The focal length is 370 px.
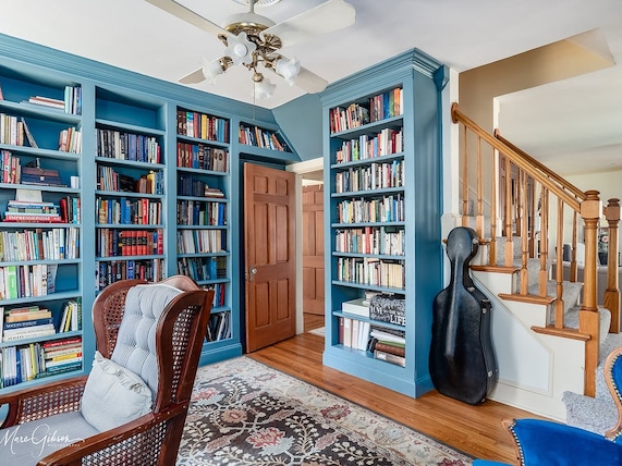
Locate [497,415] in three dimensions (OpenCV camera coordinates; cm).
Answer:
(126, 123, 245)

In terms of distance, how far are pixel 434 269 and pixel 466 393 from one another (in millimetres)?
933

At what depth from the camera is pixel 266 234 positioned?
403cm

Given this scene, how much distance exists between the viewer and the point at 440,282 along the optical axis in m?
3.00

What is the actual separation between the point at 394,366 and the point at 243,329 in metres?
1.71

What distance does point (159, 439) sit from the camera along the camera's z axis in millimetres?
1448

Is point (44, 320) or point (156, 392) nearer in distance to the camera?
point (156, 392)

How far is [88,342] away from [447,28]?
3.48 meters

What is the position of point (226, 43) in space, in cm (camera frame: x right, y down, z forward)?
(-42, -94, 184)

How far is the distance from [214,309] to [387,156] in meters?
2.22

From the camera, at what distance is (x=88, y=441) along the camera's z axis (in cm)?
122

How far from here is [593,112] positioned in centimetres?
419

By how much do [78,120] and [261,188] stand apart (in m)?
1.70

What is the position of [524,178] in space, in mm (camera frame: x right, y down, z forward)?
(1613, -415, 2728)

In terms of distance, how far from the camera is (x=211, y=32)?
1.77m

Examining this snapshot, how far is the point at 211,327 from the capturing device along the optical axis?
12.2ft

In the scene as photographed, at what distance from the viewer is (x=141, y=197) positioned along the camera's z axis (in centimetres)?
336

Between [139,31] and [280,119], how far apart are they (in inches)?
71.2

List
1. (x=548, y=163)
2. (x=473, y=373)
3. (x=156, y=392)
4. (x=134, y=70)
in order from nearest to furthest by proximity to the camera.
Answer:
(x=156, y=392)
(x=473, y=373)
(x=134, y=70)
(x=548, y=163)

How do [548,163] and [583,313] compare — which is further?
[548,163]

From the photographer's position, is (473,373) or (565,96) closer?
(473,373)

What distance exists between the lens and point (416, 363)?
9.22 ft

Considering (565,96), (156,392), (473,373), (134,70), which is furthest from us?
(565,96)
